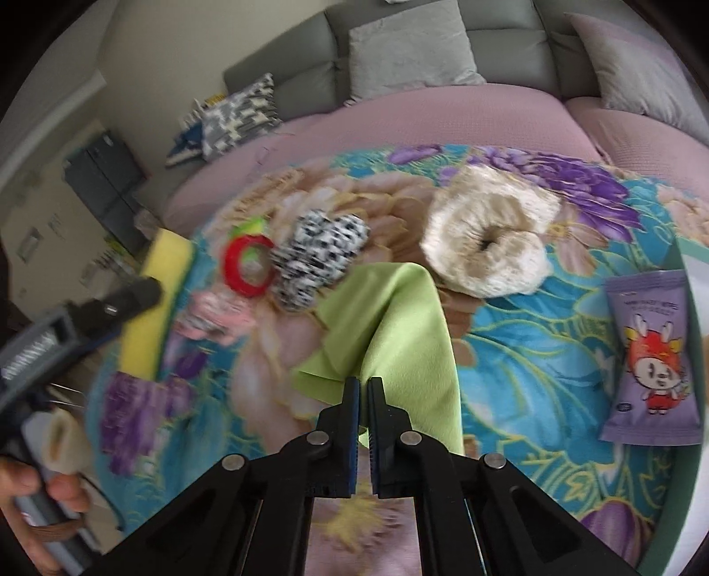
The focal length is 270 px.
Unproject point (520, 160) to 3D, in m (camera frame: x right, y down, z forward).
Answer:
(0.172, -0.164, 0.221)

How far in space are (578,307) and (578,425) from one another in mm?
69

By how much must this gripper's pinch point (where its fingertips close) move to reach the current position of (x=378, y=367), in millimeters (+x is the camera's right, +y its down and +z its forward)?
(8, -10, 2)

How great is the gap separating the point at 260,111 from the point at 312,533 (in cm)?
126.5

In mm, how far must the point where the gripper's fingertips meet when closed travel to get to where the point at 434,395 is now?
35

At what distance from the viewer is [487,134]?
285mm

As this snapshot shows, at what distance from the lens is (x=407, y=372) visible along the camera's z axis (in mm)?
132

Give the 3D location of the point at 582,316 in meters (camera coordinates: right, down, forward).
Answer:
(0.129, 0.002, 0.119)

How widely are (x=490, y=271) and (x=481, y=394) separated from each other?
6.7 cm

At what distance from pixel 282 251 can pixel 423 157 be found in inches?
8.29

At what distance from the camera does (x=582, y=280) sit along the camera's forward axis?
13.0 centimetres

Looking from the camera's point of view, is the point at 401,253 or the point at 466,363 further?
the point at 401,253

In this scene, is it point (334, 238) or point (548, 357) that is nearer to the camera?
point (548, 357)

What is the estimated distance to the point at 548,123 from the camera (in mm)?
270

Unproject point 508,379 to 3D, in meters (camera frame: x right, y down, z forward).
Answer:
(0.075, 0.033, 0.120)

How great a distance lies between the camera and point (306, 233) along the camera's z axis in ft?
0.597

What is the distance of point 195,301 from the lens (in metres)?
0.186

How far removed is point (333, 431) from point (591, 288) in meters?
0.169

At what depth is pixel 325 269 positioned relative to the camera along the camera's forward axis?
18.6cm

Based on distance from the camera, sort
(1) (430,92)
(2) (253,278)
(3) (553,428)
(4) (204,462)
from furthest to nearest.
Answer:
(1) (430,92) > (2) (253,278) > (4) (204,462) > (3) (553,428)

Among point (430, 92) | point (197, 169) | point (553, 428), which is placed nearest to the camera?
point (553, 428)

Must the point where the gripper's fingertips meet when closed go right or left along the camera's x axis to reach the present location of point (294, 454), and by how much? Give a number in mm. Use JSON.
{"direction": "left", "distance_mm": 20}

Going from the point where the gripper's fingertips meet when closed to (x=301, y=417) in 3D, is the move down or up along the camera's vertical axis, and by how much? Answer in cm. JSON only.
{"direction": "down", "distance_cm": 2.7}

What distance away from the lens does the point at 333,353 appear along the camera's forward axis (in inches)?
6.30

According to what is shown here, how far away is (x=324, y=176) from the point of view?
1.077 feet

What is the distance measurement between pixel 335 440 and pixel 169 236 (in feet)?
0.479
